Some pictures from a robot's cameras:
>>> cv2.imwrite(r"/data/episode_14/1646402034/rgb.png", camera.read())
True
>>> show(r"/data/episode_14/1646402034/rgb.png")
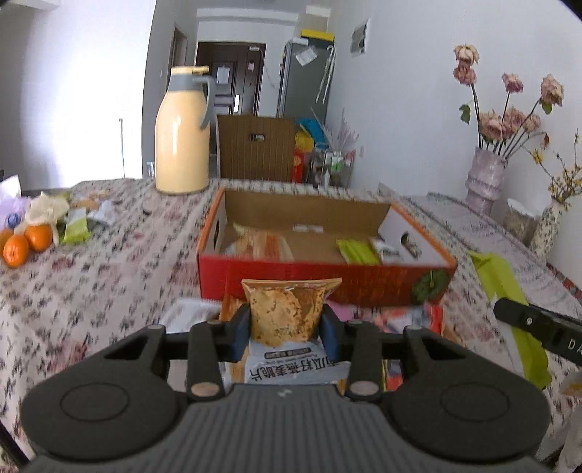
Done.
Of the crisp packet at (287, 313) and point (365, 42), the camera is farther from point (365, 42).
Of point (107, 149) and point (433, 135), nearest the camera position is point (433, 135).
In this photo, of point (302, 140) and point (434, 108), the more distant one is point (302, 140).
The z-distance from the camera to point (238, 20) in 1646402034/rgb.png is 3.39 m.
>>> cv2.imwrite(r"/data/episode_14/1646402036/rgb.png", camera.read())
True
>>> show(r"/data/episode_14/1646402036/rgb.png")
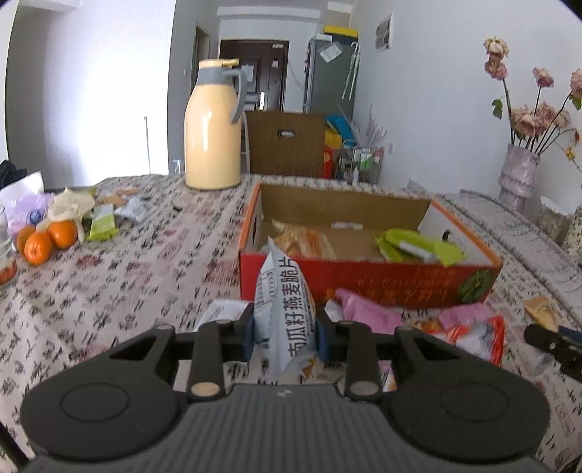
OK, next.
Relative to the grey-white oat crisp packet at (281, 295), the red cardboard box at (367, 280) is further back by 0.14 m.
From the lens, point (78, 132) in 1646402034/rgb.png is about 2.12 m away.
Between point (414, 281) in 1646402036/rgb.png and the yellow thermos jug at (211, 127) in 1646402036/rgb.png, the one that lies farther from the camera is the yellow thermos jug at (211, 127) in 1646402036/rgb.png.
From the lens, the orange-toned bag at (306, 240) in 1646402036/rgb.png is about 0.34 m away.
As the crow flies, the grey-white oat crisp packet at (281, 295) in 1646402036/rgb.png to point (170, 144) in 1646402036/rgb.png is 2.92 m.
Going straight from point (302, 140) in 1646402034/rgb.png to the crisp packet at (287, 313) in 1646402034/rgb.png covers 2.78 m.
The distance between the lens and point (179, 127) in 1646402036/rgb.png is 2.76 m.
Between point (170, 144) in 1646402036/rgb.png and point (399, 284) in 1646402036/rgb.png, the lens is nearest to point (399, 284) in 1646402036/rgb.png.
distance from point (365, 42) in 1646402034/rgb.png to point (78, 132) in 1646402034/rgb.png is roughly 2.98 m
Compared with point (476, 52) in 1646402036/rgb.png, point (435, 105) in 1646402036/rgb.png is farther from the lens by 0.45 m.
